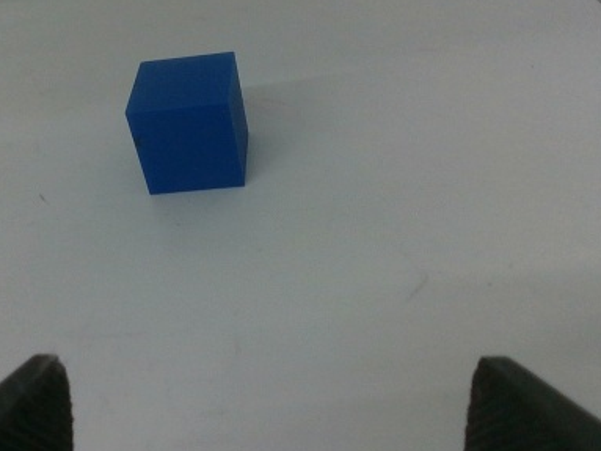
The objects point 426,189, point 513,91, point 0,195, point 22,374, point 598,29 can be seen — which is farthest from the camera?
point 598,29

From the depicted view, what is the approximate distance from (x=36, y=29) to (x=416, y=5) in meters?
0.295

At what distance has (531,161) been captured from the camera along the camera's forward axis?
13.83 inches

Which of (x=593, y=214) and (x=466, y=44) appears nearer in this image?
(x=593, y=214)

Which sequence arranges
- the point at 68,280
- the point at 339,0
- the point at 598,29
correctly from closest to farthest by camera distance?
the point at 68,280, the point at 598,29, the point at 339,0

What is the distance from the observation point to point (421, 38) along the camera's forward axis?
18.13 inches

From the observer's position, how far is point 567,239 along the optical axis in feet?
1.009

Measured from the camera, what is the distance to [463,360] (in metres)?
0.265

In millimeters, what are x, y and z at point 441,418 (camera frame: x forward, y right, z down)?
(248, 47, 65)

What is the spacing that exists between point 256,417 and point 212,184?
0.463 ft

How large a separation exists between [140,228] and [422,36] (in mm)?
231

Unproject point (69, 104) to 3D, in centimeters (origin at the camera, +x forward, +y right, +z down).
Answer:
(44.7, -14.9, -7.9)

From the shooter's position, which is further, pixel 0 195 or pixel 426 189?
pixel 0 195

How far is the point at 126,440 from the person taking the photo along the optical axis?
0.822ft

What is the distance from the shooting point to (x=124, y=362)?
278 millimetres

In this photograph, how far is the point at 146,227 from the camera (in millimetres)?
343

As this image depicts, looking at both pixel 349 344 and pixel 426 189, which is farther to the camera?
pixel 426 189

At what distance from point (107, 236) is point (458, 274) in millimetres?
164

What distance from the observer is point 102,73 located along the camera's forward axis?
1.563ft

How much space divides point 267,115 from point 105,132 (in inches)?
3.86

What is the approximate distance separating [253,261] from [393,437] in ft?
0.343

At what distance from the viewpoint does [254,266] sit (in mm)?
314

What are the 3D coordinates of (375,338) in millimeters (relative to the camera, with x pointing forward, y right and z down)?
(276, 28, 43)
